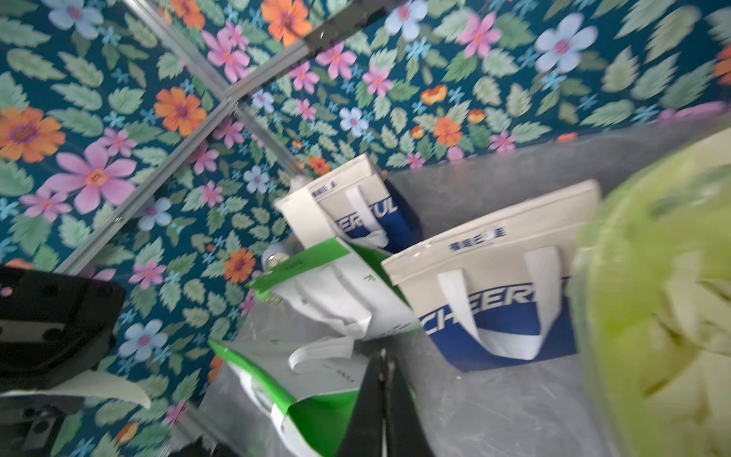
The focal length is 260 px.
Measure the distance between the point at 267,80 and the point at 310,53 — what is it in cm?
16.0

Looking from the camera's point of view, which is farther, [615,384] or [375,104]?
[375,104]

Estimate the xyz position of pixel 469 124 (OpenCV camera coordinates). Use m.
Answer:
(0.219, -0.218, 0.613)

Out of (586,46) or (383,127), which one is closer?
(586,46)

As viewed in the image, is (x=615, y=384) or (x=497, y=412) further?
(x=497, y=412)

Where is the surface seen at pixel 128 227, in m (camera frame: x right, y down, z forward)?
(-0.617, 0.011, 0.633)

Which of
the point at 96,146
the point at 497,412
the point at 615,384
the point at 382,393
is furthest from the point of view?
the point at 96,146

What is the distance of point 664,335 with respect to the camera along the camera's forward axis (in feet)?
0.745

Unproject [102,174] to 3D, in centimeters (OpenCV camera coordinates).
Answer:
(-64.2, -10.3, 59.6)

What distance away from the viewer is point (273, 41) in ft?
1.977

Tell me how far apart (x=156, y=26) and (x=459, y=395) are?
1.014 metres

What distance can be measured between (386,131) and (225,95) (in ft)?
1.635

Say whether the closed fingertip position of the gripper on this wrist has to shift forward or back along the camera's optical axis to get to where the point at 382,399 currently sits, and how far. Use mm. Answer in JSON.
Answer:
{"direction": "back", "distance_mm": 21}

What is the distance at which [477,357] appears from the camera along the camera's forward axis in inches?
13.57

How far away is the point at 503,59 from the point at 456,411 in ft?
1.881

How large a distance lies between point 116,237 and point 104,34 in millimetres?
439

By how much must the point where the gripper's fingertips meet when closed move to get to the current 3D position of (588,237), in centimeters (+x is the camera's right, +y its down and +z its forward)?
(12.5, -4.2, 5.8)

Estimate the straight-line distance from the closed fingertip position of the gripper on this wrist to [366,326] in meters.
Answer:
0.313

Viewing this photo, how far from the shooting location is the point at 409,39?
20.13 inches

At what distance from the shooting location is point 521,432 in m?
0.339

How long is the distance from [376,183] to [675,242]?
343 mm

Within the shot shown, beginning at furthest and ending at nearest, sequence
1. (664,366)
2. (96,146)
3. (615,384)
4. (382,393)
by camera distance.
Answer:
1. (96,146)
2. (664,366)
3. (615,384)
4. (382,393)

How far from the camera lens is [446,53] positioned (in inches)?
20.01

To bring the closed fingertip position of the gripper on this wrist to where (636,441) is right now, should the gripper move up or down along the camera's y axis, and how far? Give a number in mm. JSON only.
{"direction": "down", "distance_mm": 33}

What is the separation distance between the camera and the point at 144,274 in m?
0.653

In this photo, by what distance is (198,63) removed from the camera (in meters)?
0.705

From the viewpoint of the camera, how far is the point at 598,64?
1.441ft
